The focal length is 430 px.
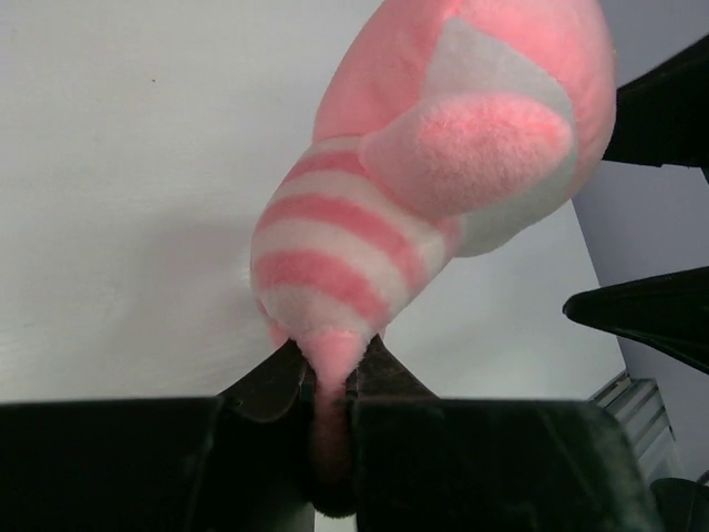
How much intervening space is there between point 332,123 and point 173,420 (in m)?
0.105

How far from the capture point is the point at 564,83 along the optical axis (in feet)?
0.359

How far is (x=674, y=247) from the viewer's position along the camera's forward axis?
0.557 meters

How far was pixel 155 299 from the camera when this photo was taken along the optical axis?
25.2cm

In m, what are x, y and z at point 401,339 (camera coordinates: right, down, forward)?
(0.036, 0.055, 0.357)

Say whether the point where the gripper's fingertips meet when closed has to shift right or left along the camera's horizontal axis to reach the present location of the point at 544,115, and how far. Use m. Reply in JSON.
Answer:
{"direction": "right", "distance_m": 0.048}

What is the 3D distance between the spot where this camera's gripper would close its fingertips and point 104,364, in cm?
15.5

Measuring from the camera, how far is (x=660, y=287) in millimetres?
133

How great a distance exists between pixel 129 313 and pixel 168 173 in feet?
0.302

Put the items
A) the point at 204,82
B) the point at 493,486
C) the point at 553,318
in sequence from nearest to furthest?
the point at 493,486 → the point at 204,82 → the point at 553,318

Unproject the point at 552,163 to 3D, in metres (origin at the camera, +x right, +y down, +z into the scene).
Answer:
(0.046, -0.025, 0.101)

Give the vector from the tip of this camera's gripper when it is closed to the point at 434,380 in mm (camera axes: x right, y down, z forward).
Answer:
(71, 76, 218)

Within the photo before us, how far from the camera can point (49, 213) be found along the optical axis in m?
0.230

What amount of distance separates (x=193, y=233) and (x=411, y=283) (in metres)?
0.204

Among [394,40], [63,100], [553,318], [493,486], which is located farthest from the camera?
[553,318]

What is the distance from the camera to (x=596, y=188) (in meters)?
0.613

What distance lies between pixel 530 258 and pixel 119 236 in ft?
1.390

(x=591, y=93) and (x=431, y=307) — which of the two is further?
(x=431, y=307)

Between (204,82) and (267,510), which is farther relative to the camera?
(204,82)

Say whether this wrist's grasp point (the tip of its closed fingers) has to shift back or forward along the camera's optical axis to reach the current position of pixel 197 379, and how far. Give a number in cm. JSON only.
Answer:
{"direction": "forward", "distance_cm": 10.6}

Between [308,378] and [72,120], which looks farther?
[72,120]

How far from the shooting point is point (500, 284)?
0.456 m

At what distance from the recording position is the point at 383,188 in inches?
4.23

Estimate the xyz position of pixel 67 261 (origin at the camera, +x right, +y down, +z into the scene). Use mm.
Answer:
(-156, -6, 230)

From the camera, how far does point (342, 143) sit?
116 mm

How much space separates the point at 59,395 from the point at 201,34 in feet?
0.841

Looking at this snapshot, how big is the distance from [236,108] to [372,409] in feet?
1.058
